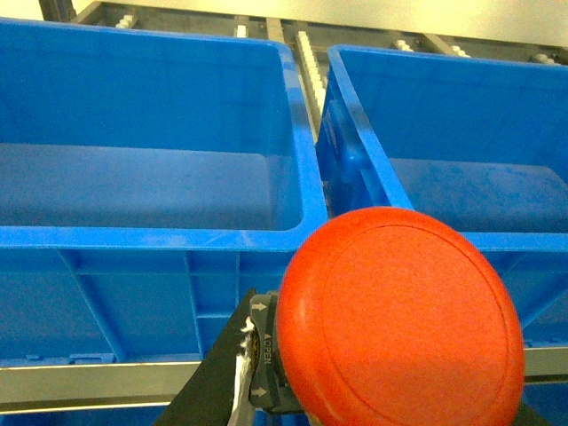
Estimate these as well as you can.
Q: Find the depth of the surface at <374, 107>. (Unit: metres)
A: Around 0.482 metres.
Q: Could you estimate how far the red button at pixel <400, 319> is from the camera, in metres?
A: Around 0.054 metres.
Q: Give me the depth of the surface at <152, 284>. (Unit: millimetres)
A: Around 216 millimetres.
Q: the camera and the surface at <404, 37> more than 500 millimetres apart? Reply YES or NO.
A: YES.
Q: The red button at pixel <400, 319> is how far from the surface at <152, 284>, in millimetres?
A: Around 193 millimetres.
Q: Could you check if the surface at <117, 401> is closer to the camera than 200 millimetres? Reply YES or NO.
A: NO.
